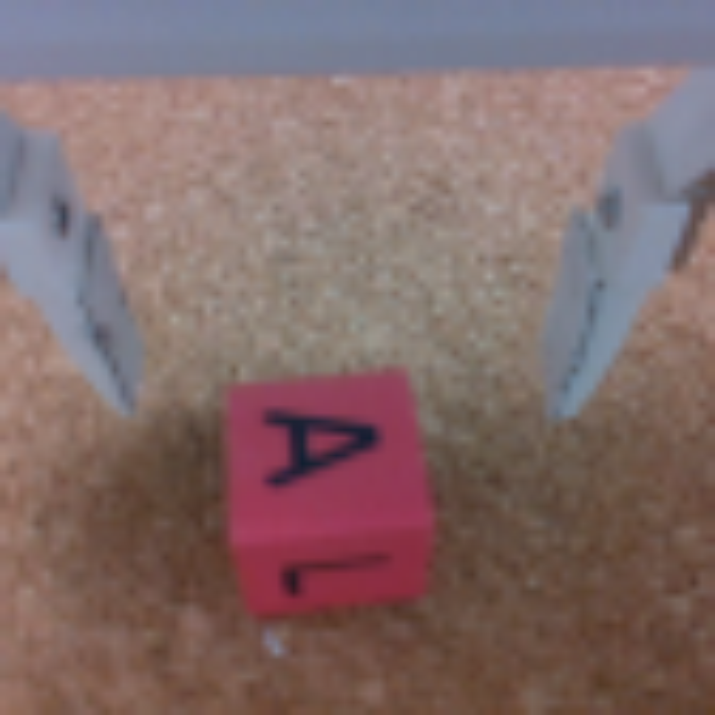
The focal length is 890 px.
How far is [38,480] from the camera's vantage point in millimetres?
197

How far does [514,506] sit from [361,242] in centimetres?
8.8

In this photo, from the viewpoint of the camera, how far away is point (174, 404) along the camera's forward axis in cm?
21.0

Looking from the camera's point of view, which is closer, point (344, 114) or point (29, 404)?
point (29, 404)

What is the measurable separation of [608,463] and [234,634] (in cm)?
8.9

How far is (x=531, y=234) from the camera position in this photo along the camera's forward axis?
247mm

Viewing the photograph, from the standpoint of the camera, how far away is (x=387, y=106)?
0.285 meters

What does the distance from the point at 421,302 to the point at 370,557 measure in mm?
88

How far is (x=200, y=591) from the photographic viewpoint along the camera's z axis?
182 millimetres

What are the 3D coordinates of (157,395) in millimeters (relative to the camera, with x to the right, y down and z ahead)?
(-49, 9, 212)

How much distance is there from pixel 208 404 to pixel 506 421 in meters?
0.070

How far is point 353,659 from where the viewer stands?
173 mm

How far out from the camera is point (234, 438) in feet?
0.514

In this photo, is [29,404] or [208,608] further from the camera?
[29,404]

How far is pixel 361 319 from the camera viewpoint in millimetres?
227

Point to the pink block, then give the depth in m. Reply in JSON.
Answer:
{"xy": [327, 489], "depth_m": 0.151}

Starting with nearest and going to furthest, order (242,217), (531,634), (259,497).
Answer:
(259,497)
(531,634)
(242,217)

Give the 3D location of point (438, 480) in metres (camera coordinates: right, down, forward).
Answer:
(0.016, 0.027, 0.198)
